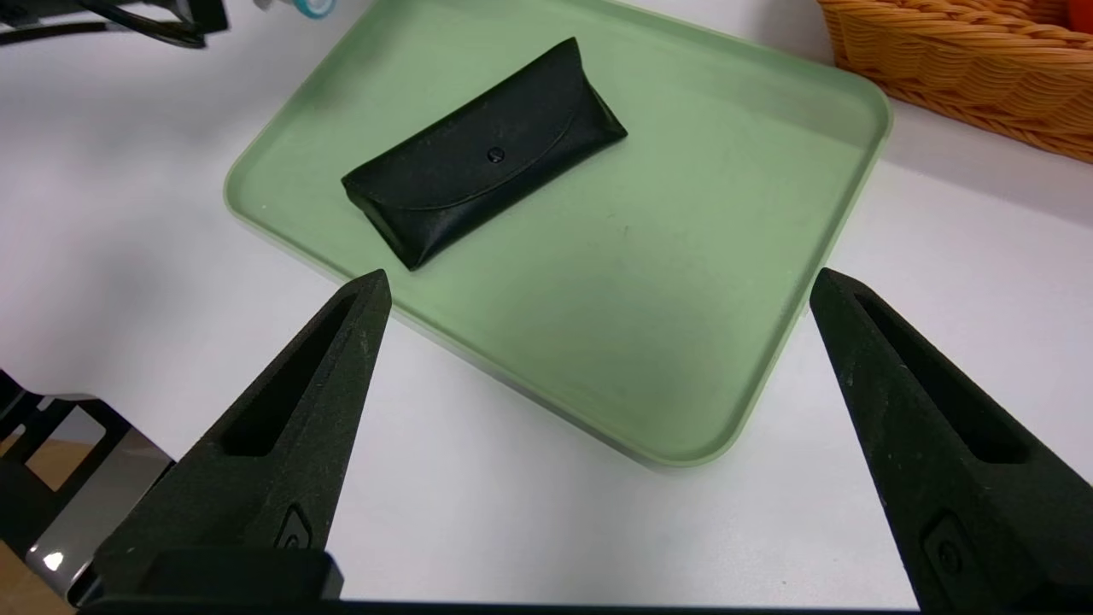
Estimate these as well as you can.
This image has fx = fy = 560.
What's the overall length of the pouch at pixel 488,161?
[A] 53.8 centimetres
[B] 24.3 centimetres
[C] 16.3 centimetres
[D] 36.2 centimetres
[C]

Identify whichever of the orange-tan basket at pixel 964,67 and the desk at pixel 128,214 lies farther from the camera.
[A] the desk
[B] the orange-tan basket
[A]

So how far is the orange-tan basket at pixel 964,67 from the pouch at pixel 488,161?
[A] 26.1 centimetres
[B] 41.2 centimetres
[A]

Teleop here, how wide is the pouch at pixel 488,161 so I can set the jaws?
[A] 31.1 centimetres
[B] 11.2 centimetres
[C] 18.6 centimetres
[D] 6.7 centimetres
[D]

